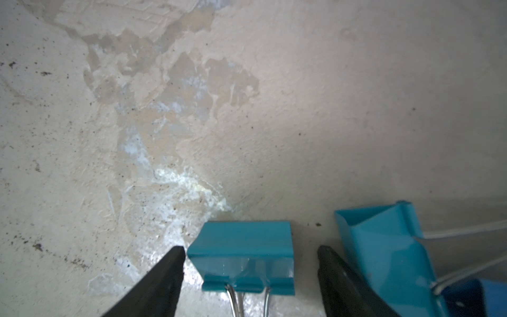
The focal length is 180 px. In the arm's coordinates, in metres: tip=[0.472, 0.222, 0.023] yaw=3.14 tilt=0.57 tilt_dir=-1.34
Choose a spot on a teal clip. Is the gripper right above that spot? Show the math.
Teal clip: at (243, 241)
Spot straight below the gripper: (251, 258)
Gap right in the picture: about -0.003 m
Gap up in the picture: about 0.012 m
Picture right, in the arm's axes = (cos(yaw), sin(yaw)) = (cos(3.14), sin(3.14)) = (-1.000, 0.002)
Picture up, in the arm's axes = (-sin(yaw), cos(yaw)) = (-0.002, -1.000)
Move = gap right * picture right + gap up * picture up = -0.003 * (-1.000, 0.002) + 0.012 * (-0.002, -1.000) = (0.003, -0.012) m
Goal = tip + move = (0.472, 0.222) + (0.003, -0.012) = (0.475, 0.210) m
Length of the move = sqrt(0.003^2 + (-0.012)^2) = 0.012 m
Lined up (within 0.02 m)? 0.012 < 0.02, so yes
